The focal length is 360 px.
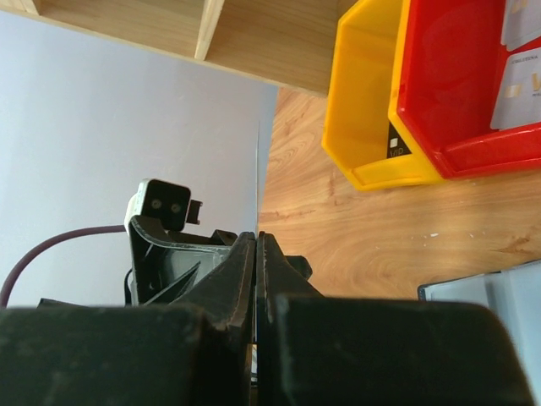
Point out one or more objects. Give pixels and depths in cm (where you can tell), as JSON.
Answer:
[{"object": "black credit card", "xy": [396, 142]}, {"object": "red bin", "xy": [450, 85], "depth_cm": 26.8}, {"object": "yellow bin", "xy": [361, 101], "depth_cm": 38.4}]

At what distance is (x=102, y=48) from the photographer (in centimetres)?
78.4

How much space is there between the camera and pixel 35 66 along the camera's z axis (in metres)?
0.736

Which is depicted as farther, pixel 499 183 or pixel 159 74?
pixel 159 74

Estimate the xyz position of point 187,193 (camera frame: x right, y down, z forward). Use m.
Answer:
(-0.075, -0.009, 0.324)

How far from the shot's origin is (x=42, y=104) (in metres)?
0.733

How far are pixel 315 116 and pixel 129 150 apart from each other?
421 millimetres

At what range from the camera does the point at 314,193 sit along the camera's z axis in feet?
1.848

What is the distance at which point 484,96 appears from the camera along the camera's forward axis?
0.275 meters

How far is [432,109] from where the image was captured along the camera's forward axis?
0.262 meters

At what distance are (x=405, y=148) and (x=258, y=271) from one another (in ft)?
0.975

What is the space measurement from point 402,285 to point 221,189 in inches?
21.97

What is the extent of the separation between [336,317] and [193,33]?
1.828ft

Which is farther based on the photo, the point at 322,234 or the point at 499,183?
the point at 322,234

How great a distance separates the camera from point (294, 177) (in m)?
0.656

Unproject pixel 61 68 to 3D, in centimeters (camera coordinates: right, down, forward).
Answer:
(-44.9, -28.9, 75.2)

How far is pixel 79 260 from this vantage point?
28.67 inches

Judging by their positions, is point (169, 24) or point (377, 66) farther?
point (169, 24)
